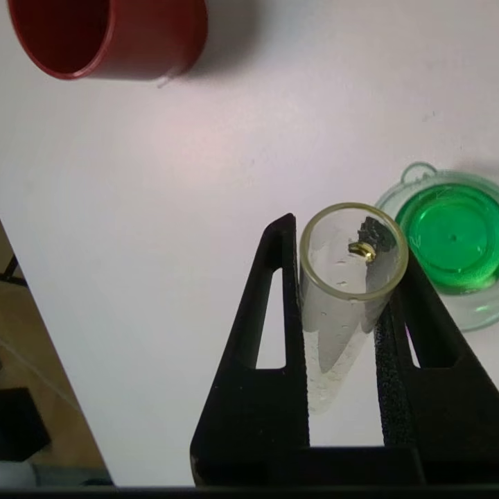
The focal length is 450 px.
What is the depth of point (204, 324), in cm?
37.5
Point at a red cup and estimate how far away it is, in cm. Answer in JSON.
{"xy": [57, 23], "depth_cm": 27.3}
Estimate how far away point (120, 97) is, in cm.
35.2
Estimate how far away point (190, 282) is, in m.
0.370
